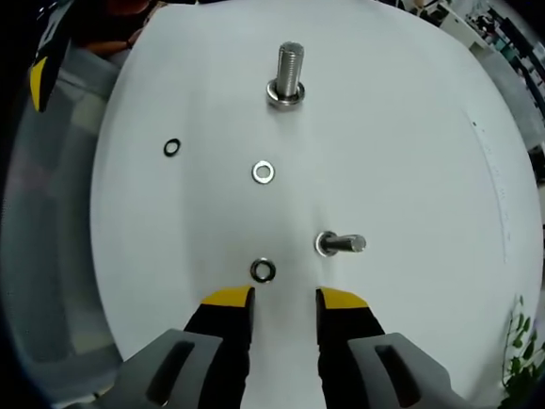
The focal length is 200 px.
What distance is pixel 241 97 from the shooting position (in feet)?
0.578

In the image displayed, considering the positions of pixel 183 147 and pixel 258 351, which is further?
pixel 183 147

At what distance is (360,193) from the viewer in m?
0.159

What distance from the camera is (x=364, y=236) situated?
151 millimetres

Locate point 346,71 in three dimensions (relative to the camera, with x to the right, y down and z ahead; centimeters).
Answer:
(8.9, -16.1, 19.1)

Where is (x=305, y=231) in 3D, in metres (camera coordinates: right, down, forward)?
(0.025, 0.021, 0.151)

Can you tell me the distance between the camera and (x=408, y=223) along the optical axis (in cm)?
15.4

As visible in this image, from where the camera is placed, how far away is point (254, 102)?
0.574ft

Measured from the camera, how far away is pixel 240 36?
20.2 centimetres

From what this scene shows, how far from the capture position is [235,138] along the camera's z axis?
6.55 inches

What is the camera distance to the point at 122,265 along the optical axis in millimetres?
141

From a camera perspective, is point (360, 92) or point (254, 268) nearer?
point (254, 268)

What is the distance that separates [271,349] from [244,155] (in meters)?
0.162

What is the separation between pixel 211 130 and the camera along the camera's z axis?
0.168 metres

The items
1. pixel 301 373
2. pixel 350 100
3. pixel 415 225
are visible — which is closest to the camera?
pixel 301 373

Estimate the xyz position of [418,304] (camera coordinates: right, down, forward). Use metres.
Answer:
(0.141, 0.098, 0.138)

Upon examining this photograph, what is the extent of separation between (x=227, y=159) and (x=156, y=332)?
0.551ft

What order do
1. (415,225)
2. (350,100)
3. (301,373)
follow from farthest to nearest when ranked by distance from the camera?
(350,100)
(415,225)
(301,373)

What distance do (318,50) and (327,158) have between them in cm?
16.4

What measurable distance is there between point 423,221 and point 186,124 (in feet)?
0.813

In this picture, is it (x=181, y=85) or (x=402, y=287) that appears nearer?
(x=402, y=287)

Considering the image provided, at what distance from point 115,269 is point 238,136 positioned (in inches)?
6.79

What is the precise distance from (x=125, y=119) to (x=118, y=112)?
26 mm
